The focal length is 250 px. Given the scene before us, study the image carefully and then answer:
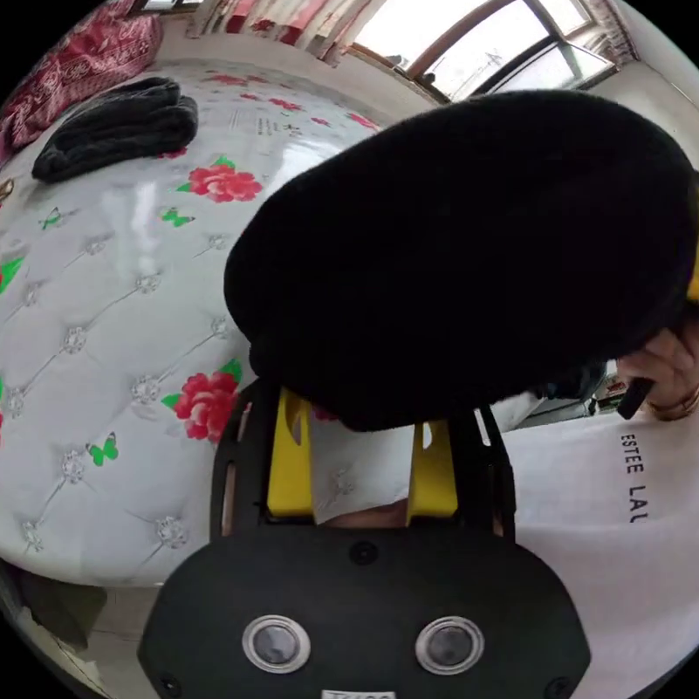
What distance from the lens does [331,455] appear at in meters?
0.412

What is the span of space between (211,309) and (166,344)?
0.352 ft

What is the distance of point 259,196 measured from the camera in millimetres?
615

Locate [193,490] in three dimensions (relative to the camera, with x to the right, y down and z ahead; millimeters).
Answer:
(-236, 203, 284)

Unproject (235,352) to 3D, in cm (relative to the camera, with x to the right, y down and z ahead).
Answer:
(-20.6, 0.3, 41.6)

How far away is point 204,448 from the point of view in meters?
0.323

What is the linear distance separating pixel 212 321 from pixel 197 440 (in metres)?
0.211

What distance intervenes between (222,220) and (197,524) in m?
0.628

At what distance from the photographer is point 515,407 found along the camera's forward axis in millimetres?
827

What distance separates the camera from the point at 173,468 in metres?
0.285

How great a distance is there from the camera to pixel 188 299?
1.335ft

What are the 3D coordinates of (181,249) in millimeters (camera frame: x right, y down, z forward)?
(-364, -217, 436)

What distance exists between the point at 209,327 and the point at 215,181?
0.493 metres

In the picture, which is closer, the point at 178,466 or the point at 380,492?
the point at 178,466

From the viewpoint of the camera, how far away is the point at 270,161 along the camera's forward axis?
2.377 ft

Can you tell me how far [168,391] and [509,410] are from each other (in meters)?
1.021

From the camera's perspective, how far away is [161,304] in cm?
37.6

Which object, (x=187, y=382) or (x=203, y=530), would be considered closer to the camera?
(x=203, y=530)

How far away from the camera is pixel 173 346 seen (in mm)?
362

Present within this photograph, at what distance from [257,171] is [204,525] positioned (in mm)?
935
